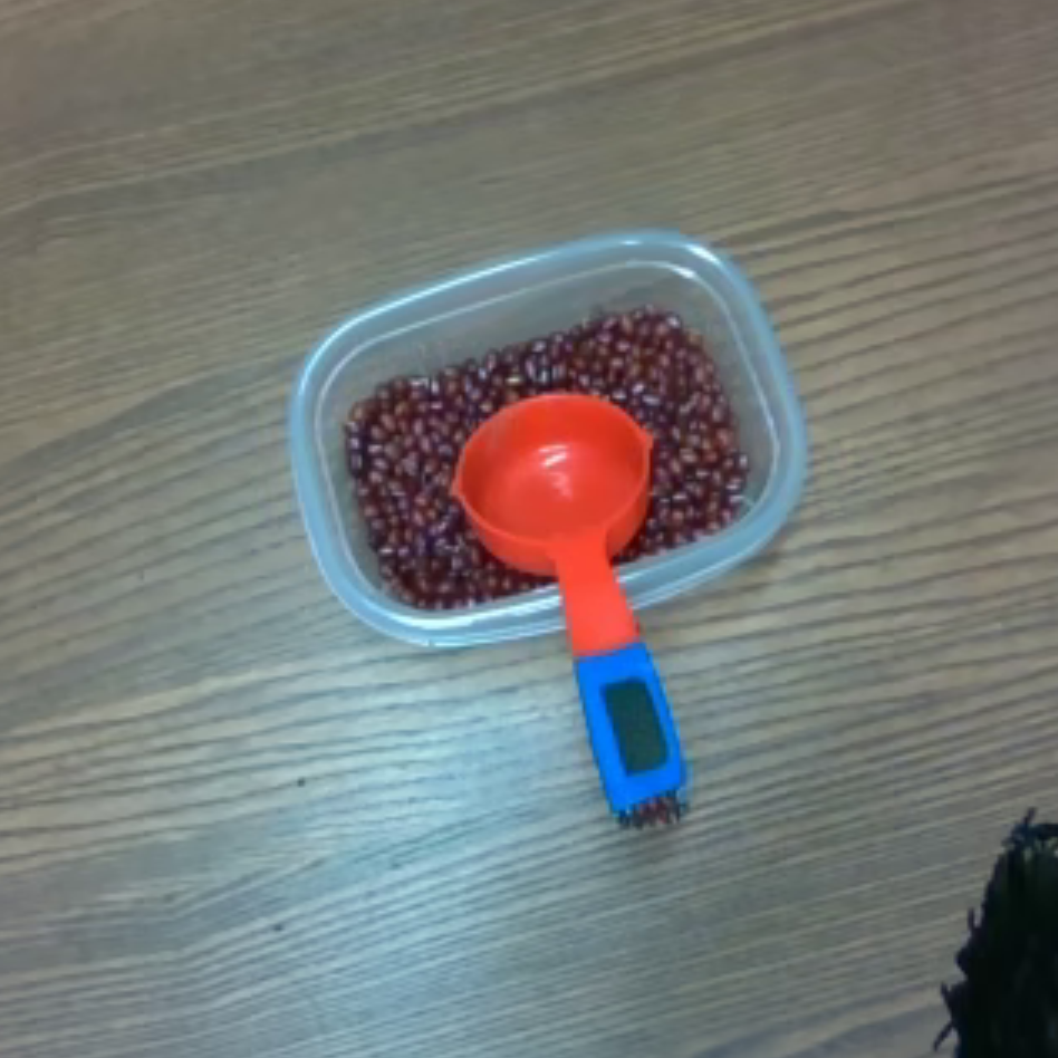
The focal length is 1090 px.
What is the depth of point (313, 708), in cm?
40.5
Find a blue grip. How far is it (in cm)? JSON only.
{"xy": [617, 677], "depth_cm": 30.6}
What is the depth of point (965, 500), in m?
0.400
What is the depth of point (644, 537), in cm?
37.7
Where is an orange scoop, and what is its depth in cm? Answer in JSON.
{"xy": [550, 483], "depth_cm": 38.3}
